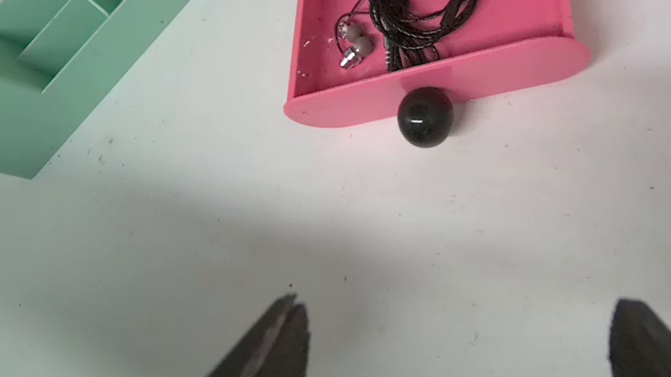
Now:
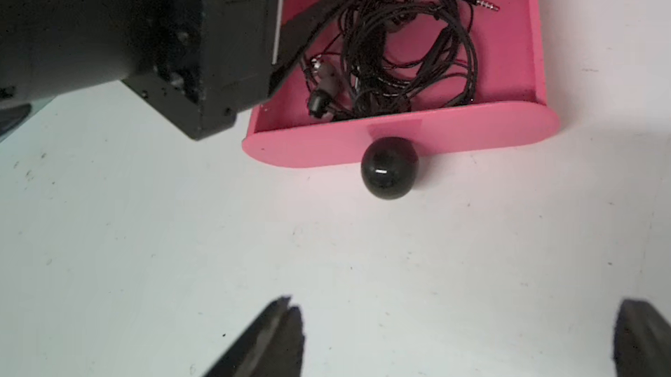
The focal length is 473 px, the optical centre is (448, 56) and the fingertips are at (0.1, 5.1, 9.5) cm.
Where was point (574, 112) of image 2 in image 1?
[606, 43]
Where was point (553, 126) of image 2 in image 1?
[585, 59]
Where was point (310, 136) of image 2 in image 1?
[346, 95]
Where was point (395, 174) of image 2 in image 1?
[431, 122]
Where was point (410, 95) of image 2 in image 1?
[437, 45]
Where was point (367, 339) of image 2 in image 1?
[420, 278]
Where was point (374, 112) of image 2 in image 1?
[405, 65]
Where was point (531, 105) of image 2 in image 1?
[559, 40]
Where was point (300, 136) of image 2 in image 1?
[336, 96]
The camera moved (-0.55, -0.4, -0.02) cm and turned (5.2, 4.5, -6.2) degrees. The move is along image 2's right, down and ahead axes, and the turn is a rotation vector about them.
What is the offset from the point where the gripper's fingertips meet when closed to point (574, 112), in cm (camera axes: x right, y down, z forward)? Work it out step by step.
In image 1: (606, 43)
Lens distortion: small, but non-square pixels can throw off triangulation
Estimated depth ≈ 26.1 cm
Right of the camera ≈ 7.0 cm
Down from the camera ≈ 2.9 cm
Offset = (right, down, depth) - fingertips = (7.0, 2.9, 26.1) - (0.1, 5.1, 9.5) = (6.9, -2.2, 16.6) cm
Between the fingers? no
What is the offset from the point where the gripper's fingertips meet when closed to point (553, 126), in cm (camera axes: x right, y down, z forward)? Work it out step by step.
In image 1: (585, 59)
Lens distortion: small, but non-square pixels can throw off triangulation
Estimated depth ≈ 24.2 cm
Right of the camera ≈ 5.4 cm
Down from the camera ≈ 3.3 cm
Offset = (right, down, depth) - fingertips = (5.4, 3.3, 24.2) - (0.1, 5.1, 9.5) = (5.3, -1.8, 14.7) cm
Between the fingers? no
